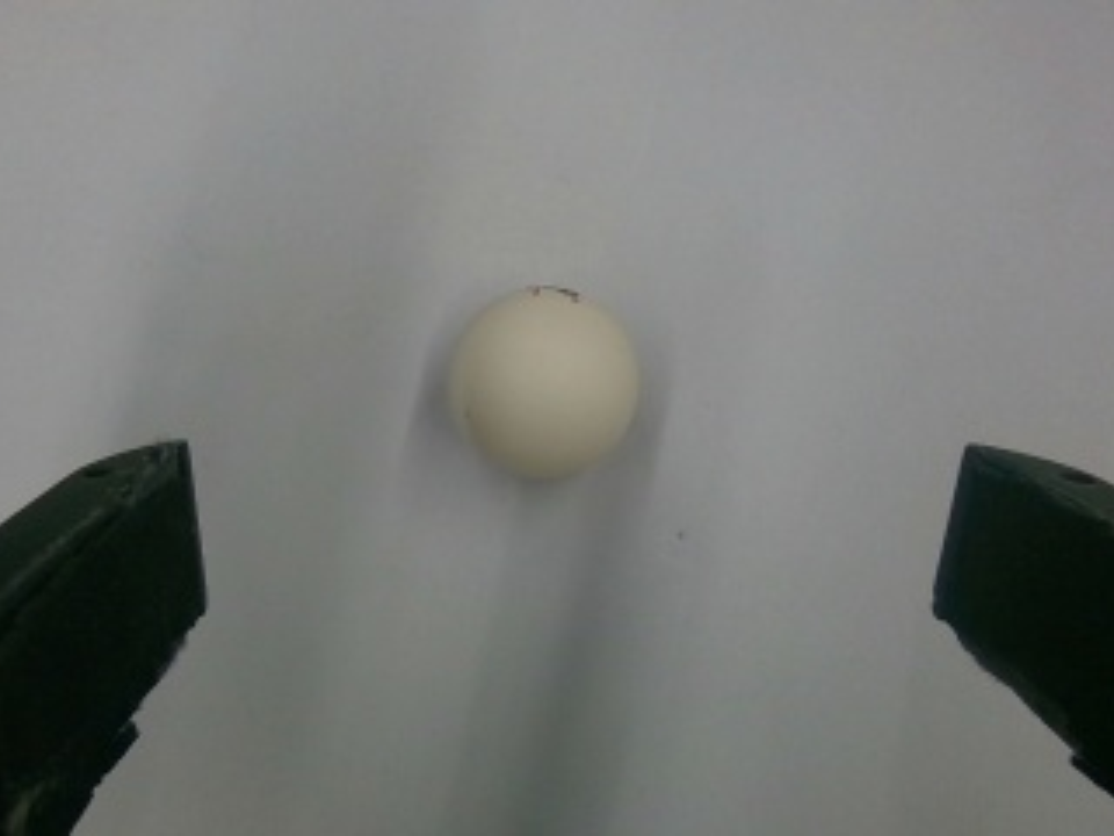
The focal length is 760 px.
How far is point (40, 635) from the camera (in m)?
0.063
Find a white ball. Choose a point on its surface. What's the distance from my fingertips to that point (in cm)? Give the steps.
Where the fingertips would meet: at (565, 468), depth ≈ 11.4 cm
White ball: at (544, 370), depth ≈ 14.6 cm
Forward = object depth - fingertip depth = 14.6 - 11.4 = 3.2 cm
Right of the fingertips ≈ -0.1 cm
Down from the fingertips ≈ -1.7 cm
Straight-line distance = √(forward² + right² + down²) = √(3.2² + (-0.1)² + (-1.7)²) = 3.6 cm
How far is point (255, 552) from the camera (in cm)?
18.7
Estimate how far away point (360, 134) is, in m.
0.201
